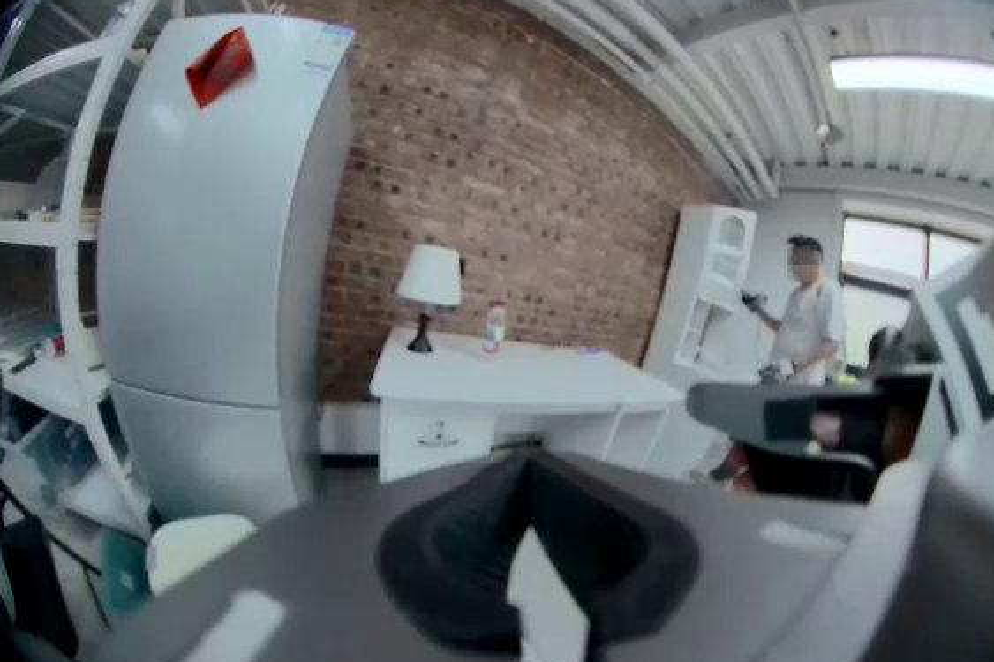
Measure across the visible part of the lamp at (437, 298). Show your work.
Real size ≈ 16.4 cm
Opposite edges: (406, 298), (459, 298)
Size in pixels = 459 − 406 = 53 px
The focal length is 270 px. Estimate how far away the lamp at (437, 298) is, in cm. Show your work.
Depth = focal length × real size / size in pixels = 270 × 16.4 / 53 = 83.5 cm
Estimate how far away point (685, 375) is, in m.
1.647
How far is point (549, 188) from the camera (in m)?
1.282
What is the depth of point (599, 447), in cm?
103.3
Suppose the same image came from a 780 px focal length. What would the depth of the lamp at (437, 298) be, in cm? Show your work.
Depth = focal length × real size / size in pixels = 780 × 16.4 / 53 = 241.4 cm
